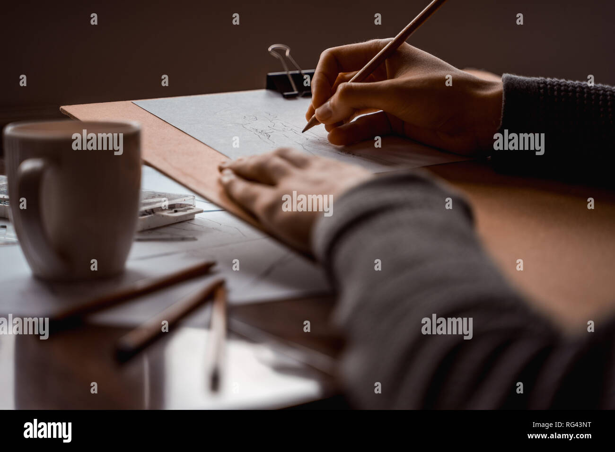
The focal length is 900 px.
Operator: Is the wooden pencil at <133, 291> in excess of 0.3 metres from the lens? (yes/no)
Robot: Yes
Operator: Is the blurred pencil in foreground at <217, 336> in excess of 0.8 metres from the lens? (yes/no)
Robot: No
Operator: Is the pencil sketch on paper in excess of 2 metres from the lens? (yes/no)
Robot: No
